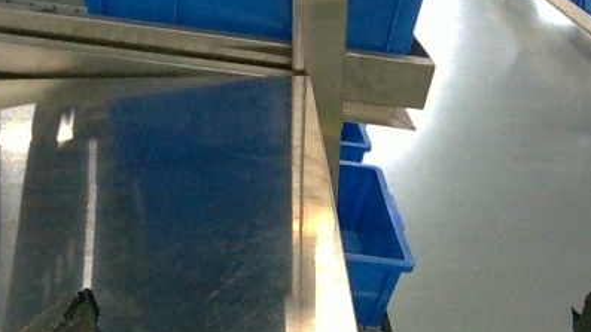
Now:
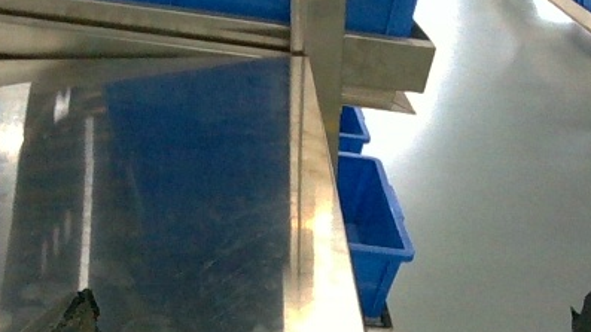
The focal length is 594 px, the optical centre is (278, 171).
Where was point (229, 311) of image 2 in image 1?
out of view
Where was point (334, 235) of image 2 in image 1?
[334, 265]
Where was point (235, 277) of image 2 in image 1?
[239, 308]
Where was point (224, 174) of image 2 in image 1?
[227, 201]
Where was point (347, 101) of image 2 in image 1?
[348, 118]
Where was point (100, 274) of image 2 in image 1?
[108, 304]
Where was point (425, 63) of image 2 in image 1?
[425, 80]
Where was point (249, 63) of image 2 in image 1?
[251, 82]
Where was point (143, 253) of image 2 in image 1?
[150, 283]
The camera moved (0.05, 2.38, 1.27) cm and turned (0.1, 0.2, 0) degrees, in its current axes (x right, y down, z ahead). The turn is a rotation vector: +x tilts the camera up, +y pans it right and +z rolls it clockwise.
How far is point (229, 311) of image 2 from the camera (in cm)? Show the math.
Same point in image 1: out of view, so can't triangulate
Depth by eye ≈ 35.2 cm
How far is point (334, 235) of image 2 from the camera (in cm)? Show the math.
Same point in image 1: (334, 265)
Lens distortion: small
With the camera's turn undone = (334, 265) rotated by (-0.1, -0.2, 0) degrees = (332, 266)
Parallax in y = 266 - 235 = 31 px
Pixels from centre = 266 - 171 = 95 px
Depth = (focal length × move down - pixels from centre × move ahead) / parallax = (594 × 2.38 - 95 × 1.27) / 31 = (1413.72 - 120.65) / 31 = 1293.07 / 31 = 41.7 cm
